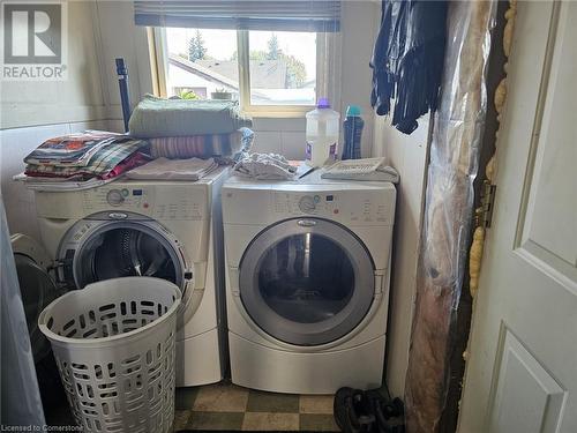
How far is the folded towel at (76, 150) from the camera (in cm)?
131.3
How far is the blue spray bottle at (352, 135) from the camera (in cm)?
168.9
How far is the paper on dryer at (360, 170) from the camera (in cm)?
137.9
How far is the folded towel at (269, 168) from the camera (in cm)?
139.6
